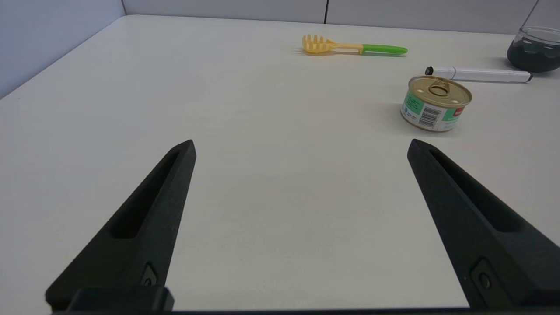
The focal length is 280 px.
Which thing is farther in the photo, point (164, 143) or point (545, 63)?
point (545, 63)

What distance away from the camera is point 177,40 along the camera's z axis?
466 millimetres

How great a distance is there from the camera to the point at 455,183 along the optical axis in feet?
0.299

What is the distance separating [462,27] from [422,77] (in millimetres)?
383

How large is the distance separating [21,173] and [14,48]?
0.198 meters

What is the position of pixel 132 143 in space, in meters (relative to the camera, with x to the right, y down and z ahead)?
(-0.141, -0.011, 0.273)

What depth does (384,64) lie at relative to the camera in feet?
1.415

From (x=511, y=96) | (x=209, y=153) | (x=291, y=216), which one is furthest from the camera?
(x=511, y=96)

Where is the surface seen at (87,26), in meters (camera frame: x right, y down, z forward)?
(-0.310, -0.211, 0.456)

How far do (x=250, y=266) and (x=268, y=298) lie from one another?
2.3 cm

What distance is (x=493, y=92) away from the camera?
0.378 metres

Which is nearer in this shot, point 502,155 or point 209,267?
point 209,267

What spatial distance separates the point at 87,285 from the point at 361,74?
40.5cm

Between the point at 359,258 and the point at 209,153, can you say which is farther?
the point at 209,153

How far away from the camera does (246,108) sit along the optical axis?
320mm

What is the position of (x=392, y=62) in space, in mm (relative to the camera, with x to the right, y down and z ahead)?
(181, -146, 439)

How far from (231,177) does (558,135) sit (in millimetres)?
355

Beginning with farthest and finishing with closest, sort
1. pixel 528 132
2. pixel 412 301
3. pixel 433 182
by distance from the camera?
pixel 528 132, pixel 412 301, pixel 433 182

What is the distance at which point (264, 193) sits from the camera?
0.230 m

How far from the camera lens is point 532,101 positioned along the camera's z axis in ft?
1.187

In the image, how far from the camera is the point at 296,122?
0.997 feet

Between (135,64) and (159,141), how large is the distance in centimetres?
18.6

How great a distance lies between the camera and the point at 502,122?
322mm
